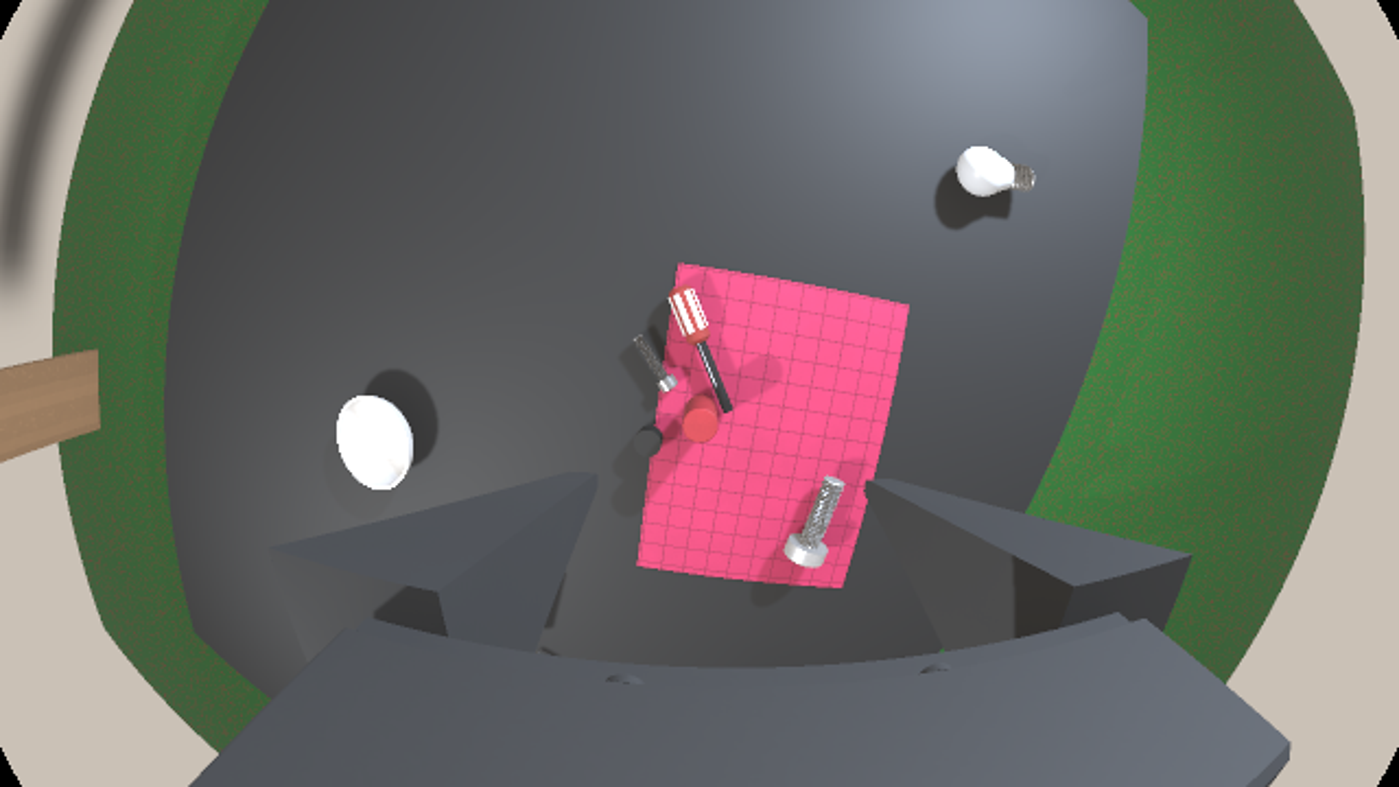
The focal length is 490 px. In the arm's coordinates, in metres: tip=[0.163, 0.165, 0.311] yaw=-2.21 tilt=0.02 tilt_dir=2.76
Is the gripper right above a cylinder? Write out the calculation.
Cylinder: pixel (700, 418)
Spot straight below the gripper: (713, 369)
Offset right in the picture ≈ -0.010 m
Offset up in the picture ≈ -0.032 m
Picture right, in the arm's axes = (cos(yaw), sin(yaw)) = (cos(-2.21), sin(-2.21)) = (-0.597, -0.803)
Picture up, in the arm's axes = (-sin(yaw), cos(yaw)) = (0.803, -0.597)
Move = offset right · picture right + offset up · picture up = -0.010 · (-0.597, -0.803) + (-0.032) · (0.803, -0.597) = (-0.020, 0.027) m
New position = tip + move = (0.163, 0.165) + (-0.020, 0.027) = (0.143, 0.192) m
Distance to move = √((-0.020)² + 0.027²) = 0.034 m
Lined up (within 0.02 m)? 0.034 ≥ 0.02, so no
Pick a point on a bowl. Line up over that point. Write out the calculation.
Bowl: pixel (374, 442)
Spot straight below the gripper: (713, 369)
Offset right in the picture ≈ -0.341 m
Offset up in the picture ≈ -0.085 m
Picture right, in the arm's axes = (cos(yaw), sin(yaw)) = (cos(-2.21), sin(-2.21)) = (-0.597, -0.803)
Picture up, in the arm's axes = (-sin(yaw), cos(yaw)) = (0.803, -0.597)
Move = offset right · picture right + offset up · picture up = -0.341 · (-0.597, -0.803) + (-0.085) · (0.803, -0.597) = (0.135, 0.325) m
New position = tip + move = (0.163, 0.165) + (0.135, 0.325) = (0.298, 0.490) m
Distance to move = √(0.135² + 0.325²) = 0.352 m
Lined up before moving (within 0.02 m)? 0.352 ≥ 0.02, so no
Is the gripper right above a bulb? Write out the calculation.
Bulb: pixel (991, 173)
Spot straight below the gripper: (713, 369)
Offset right in the picture ≈ 0.230 m
Offset up in the picture ≈ 0.181 m
Picture right, in the arm's axes = (cos(yaw), sin(yaw)) = (cos(-2.21), sin(-2.21)) = (-0.597, -0.803)
Picture up, in the arm's axes = (-sin(yaw), cos(yaw)) = (0.803, -0.597)
Move = offset right · picture right + offset up · picture up = 0.230 · (-0.597, -0.803) + 0.181 · (0.803, -0.597) = (0.008, -0.293) m
New position = tip + move = (0.163, 0.165) + (0.008, -0.293) = (0.171, -0.128) m
Distance to move = √(0.008² + (-0.293)²) = 0.293 m
Lined up (within 0.02 m)? 0.293 ≥ 0.02, so no
